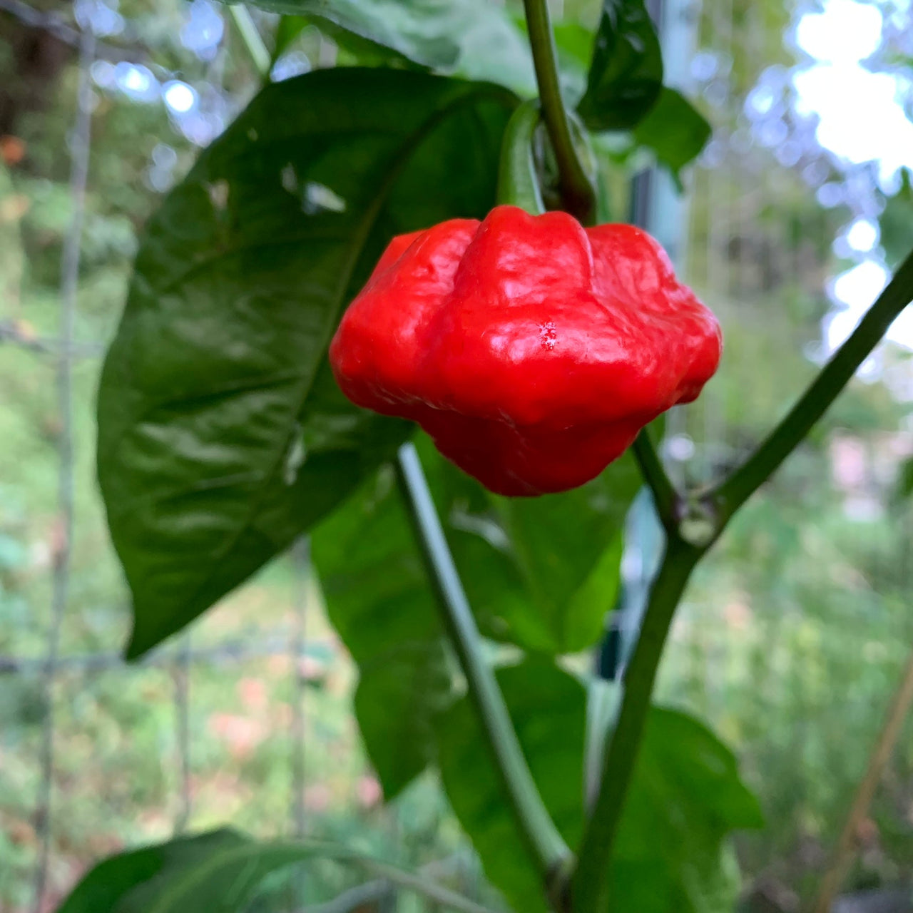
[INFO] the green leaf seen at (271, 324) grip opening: 4 cm
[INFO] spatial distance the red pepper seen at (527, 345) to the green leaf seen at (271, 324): 6 cm
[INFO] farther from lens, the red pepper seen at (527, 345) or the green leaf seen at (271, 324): The green leaf
